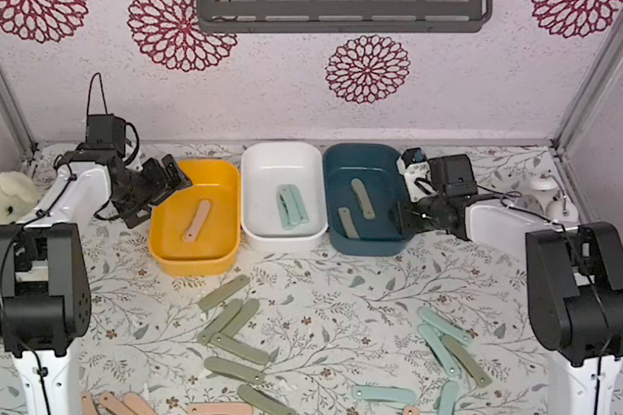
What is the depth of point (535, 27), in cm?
107.3
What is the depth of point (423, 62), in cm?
113.5
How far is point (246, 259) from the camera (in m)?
1.06
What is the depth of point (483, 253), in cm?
106.1
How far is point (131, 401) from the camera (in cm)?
87.6
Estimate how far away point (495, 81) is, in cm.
116.6
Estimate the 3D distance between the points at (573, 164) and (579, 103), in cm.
15.2
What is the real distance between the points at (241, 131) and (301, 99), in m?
0.15
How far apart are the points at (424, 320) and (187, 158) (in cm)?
59.0
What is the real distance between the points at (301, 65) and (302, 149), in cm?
16.8
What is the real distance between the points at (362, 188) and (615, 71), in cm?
53.4
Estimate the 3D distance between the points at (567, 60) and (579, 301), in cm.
71.6
